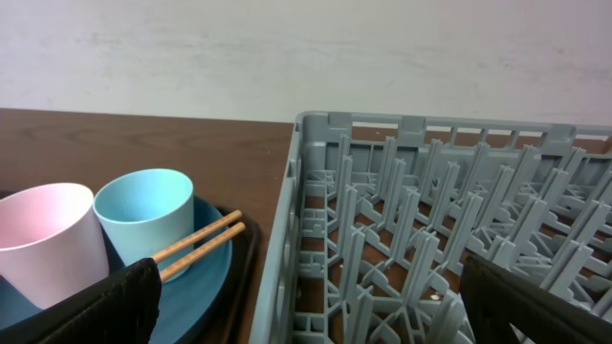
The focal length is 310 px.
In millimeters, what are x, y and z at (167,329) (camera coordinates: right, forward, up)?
(-107, 243, -125)

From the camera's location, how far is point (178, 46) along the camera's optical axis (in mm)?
555

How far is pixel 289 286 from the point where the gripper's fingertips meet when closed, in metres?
0.133

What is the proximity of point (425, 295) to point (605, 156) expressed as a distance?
13.19 inches

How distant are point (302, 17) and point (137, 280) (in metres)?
0.522

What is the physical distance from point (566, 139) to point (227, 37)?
1.736 feet

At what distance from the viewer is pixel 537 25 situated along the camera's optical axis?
19.66 inches

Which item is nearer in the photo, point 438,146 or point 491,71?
point 438,146

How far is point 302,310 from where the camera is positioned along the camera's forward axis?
0.261 meters

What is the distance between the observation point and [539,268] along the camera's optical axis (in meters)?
0.289

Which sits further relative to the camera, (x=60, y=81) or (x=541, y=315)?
(x=60, y=81)

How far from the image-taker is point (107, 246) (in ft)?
0.960

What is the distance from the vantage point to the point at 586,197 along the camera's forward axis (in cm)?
40.4

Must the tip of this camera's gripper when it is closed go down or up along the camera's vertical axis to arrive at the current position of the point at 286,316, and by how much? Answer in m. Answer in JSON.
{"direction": "down", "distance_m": 0.060}

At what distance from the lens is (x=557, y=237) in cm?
32.7

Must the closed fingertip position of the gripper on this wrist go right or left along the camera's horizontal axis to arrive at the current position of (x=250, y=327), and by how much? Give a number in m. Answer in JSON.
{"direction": "left", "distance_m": 0.043}

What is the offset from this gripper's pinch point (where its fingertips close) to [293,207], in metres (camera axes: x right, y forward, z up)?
(-0.008, 0.153, 0.005)

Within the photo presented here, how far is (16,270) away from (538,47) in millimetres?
721

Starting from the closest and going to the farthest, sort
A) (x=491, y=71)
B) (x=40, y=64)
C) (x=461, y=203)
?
(x=461, y=203) → (x=491, y=71) → (x=40, y=64)

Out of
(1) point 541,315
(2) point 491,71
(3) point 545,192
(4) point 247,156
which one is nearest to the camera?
(1) point 541,315

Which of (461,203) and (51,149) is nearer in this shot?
(461,203)

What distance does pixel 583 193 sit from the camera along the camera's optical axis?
408 mm

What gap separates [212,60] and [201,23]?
63mm

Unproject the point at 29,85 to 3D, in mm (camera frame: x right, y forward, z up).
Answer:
(-547, 613, 170)

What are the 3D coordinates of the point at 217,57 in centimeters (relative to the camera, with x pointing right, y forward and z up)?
(-15.5, 56.1, 20.4)

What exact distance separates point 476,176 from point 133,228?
0.385 meters

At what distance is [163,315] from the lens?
25.4 centimetres
